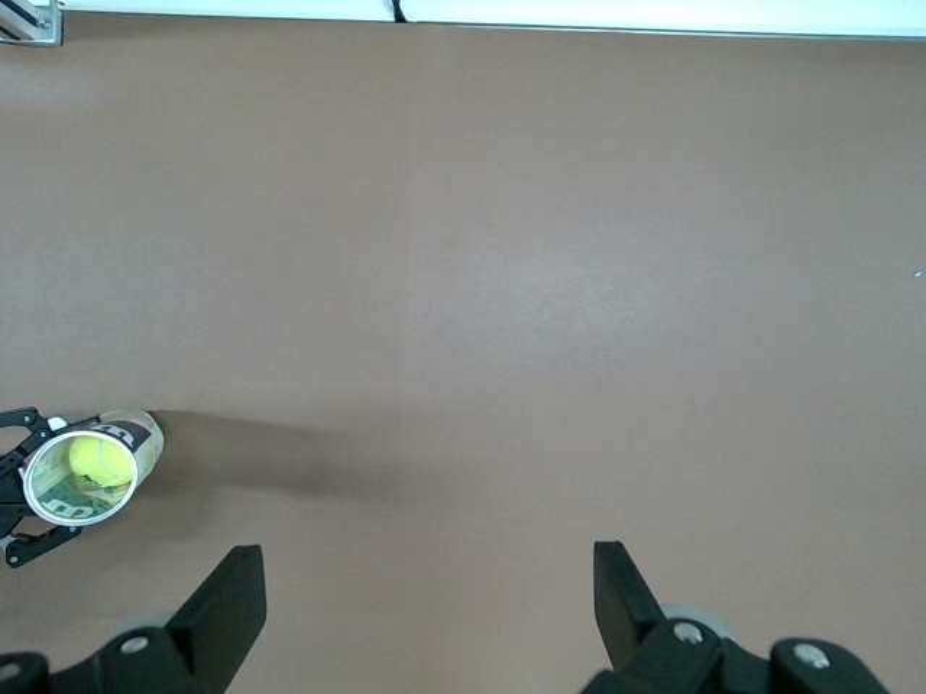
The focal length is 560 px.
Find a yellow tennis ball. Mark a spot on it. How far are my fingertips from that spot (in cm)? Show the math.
Where the fingertips would meet: at (429, 553), depth ≈ 16.4 cm
Yellow tennis ball: at (102, 463), depth ≈ 54.5 cm
Forward = object depth - fingertip depth = 54.5 - 16.4 = 38.1 cm
Right of the fingertips ≈ -34.7 cm
Down from the fingertips ≈ 5.2 cm
Total distance = √(forward² + right² + down²) = √(38.1² + (-34.7)² + 5.2²) = 51.8 cm
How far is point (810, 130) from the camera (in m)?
0.631
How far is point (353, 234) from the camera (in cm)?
63.6
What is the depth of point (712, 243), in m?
0.634
